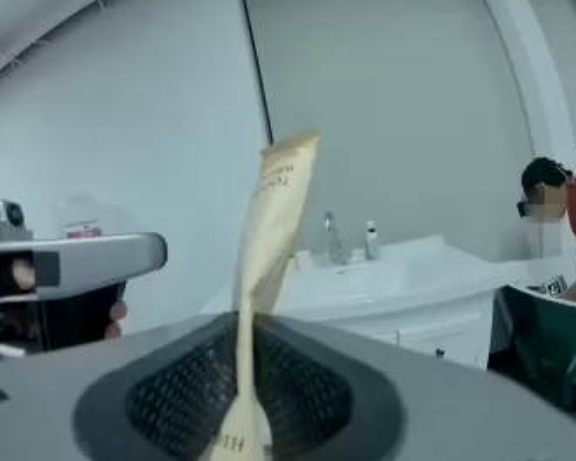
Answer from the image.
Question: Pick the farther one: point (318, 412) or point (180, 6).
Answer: point (180, 6)

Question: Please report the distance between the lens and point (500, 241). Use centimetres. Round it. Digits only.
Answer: 132

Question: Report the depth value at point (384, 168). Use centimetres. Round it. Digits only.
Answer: 130

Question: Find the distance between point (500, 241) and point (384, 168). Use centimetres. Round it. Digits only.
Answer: 82

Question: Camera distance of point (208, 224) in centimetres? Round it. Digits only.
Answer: 127

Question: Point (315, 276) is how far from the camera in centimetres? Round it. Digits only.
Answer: 119

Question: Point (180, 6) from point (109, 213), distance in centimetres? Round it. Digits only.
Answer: 128

